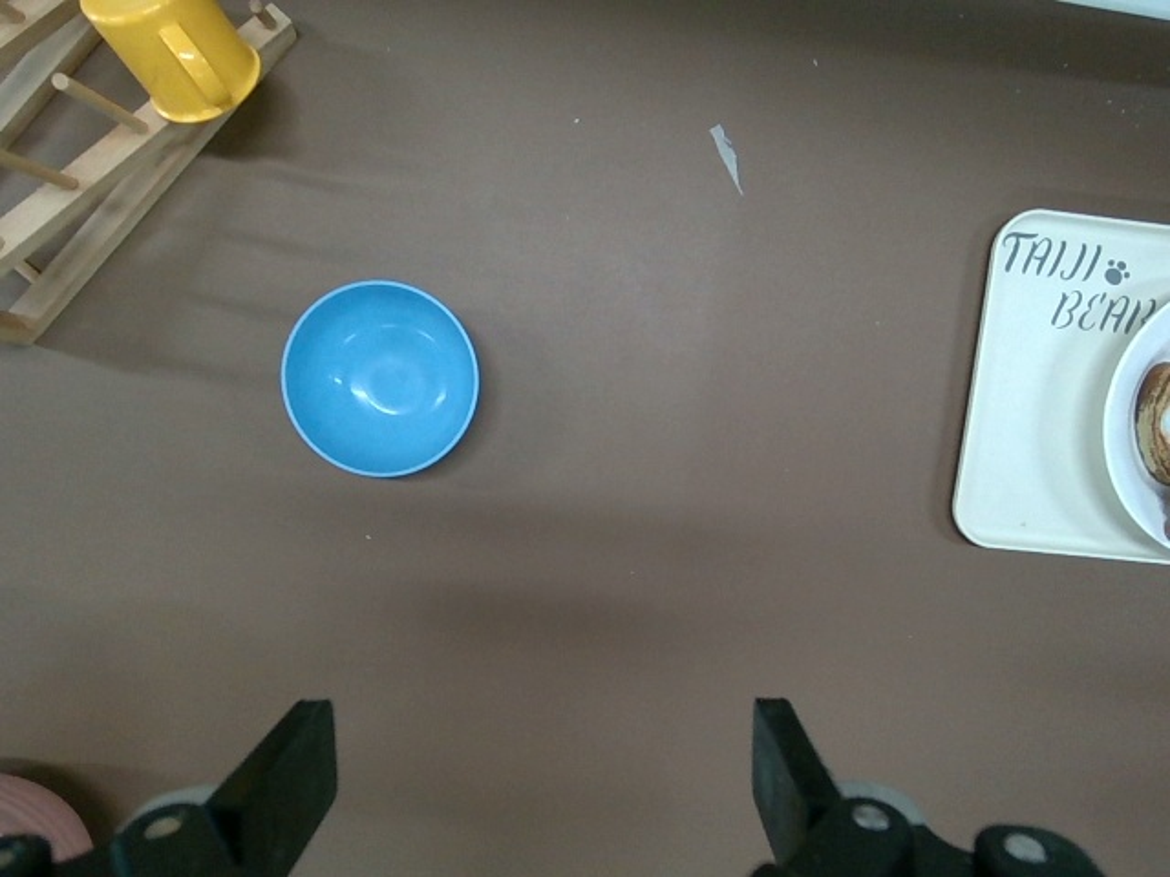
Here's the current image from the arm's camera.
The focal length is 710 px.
### At what distance from the camera does the blue bowl at (x=379, y=369) appear? (Unit: cm) Digits only.
51.8

### Estimate the blue bowl at (x=379, y=369)'s real width, not how big it looks in the image. (Unit: cm) Digits only.
13.4

### So how far away from us is the plate at (x=1143, y=497) in this picture? (Unit: cm) Digits only.
56.9

